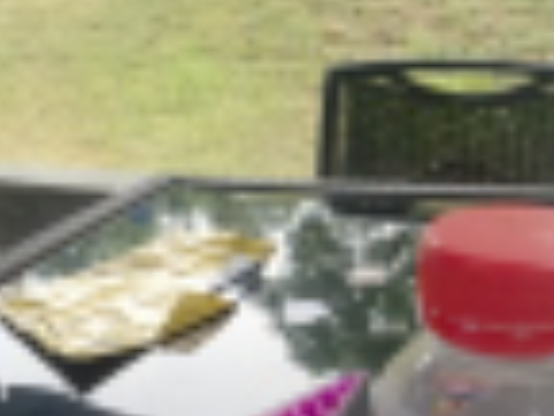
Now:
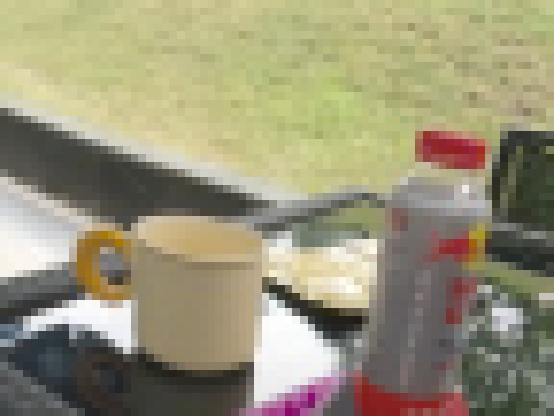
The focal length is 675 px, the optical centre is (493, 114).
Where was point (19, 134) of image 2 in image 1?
out of view
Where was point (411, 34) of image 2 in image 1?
out of view
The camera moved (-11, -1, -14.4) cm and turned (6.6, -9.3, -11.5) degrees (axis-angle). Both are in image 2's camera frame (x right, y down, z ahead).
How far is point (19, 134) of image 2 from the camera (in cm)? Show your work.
Match in image 1: out of view, so can't triangulate
Estimated depth ~ 277.8 cm
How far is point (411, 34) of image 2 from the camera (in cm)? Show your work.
Match in image 1: out of view, so can't triangulate
Estimated depth ~ 428.0 cm
